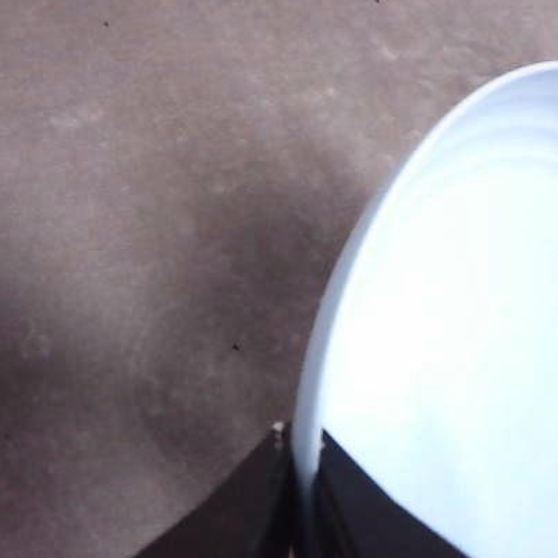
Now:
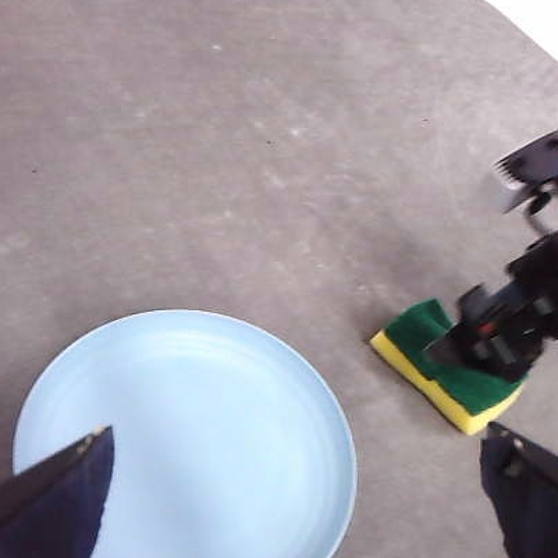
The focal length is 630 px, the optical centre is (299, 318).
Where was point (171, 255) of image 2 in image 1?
[267, 140]
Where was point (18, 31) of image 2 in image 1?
out of view
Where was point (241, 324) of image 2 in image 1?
hidden
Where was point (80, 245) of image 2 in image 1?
[161, 122]
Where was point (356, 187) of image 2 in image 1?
[479, 64]
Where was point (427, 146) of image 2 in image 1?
out of view
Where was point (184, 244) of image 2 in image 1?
[281, 127]
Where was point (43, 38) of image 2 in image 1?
out of view
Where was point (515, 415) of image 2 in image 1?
out of view
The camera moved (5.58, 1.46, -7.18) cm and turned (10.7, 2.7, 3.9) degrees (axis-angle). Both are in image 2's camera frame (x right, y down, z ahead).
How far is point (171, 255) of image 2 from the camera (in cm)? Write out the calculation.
Match in image 1: (267, 140)
Lens distortion: small
With the camera's turn undone = (267, 140) rotated by (-10.7, -2.7, -3.9) degrees = (231, 265)
Parallax in x = 231 − 171 = 60 px
Pixels from centre = 231 − 299 = -68 px
Depth = (focal length × move right − pixels from centre × move ahead) ÷ parallax = (630 × 5.58 − (-68) × (-7.18)) ÷ 60 = (3515.4 − 488.24) ÷ 60 = 3027.16 ÷ 60 = 50.5 cm
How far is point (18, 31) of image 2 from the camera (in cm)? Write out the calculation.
Match in image 1: out of view, so can't triangulate
Depth ≈ 62.9 cm
